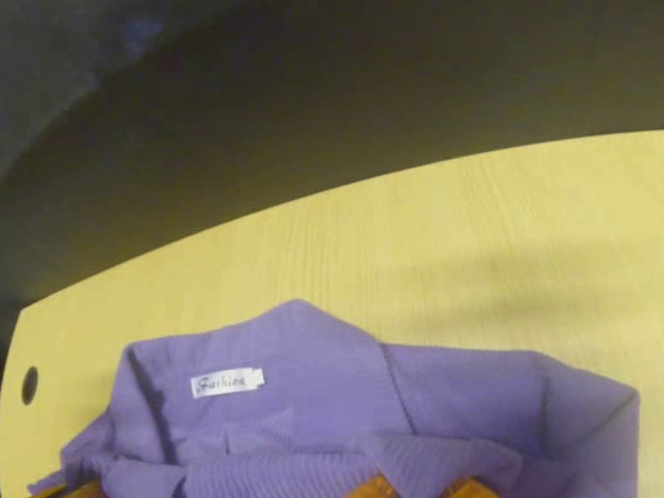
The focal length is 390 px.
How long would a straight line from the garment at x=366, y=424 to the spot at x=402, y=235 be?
15.2 centimetres
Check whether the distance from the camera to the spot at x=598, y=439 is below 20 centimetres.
yes
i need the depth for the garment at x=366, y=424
16.9 centimetres
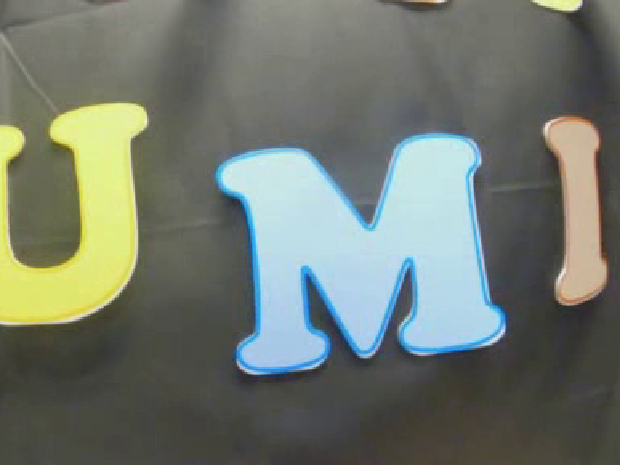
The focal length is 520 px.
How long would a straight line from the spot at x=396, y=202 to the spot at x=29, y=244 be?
51.8 centimetres
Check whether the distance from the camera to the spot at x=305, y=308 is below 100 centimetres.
yes
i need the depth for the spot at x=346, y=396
63.6 centimetres
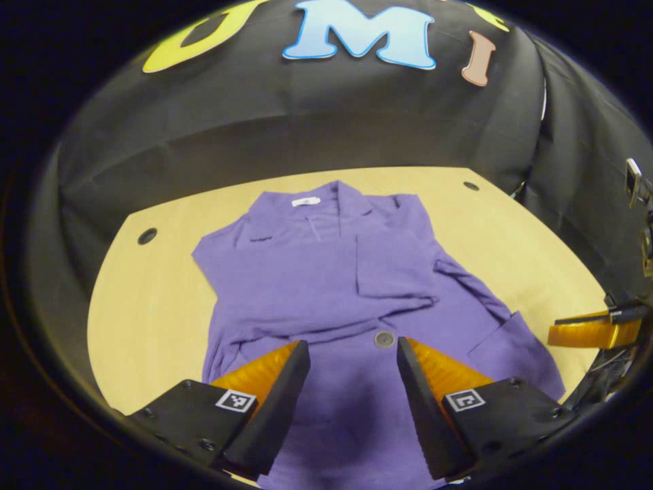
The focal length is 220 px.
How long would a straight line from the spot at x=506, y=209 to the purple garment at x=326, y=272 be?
50.6 centimetres
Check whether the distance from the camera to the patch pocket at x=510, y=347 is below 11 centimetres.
no
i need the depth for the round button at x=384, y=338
20.6 centimetres
